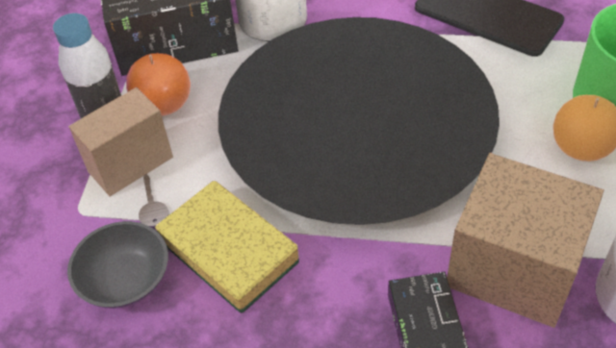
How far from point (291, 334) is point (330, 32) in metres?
0.337

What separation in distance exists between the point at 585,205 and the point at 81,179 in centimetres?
44.5

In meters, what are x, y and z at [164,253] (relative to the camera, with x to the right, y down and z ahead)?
(-0.118, 0.065, 0.661)

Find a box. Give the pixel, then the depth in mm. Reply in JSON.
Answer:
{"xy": [522, 238], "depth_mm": 582}

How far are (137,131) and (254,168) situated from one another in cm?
10.8

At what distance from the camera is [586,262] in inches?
26.15

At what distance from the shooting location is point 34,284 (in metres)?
0.680

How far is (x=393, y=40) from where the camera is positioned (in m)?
0.821

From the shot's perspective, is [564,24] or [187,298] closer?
[187,298]

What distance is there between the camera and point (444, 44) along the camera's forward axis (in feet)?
2.643

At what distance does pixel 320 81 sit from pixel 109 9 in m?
0.218

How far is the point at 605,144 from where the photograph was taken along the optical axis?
27.25 inches

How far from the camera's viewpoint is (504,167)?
62.3 centimetres

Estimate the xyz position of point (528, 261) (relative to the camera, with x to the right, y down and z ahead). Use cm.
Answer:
(16.0, 6.4, 57.8)

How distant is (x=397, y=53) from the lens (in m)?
0.814

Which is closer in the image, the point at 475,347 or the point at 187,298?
the point at 475,347

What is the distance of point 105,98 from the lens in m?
0.734
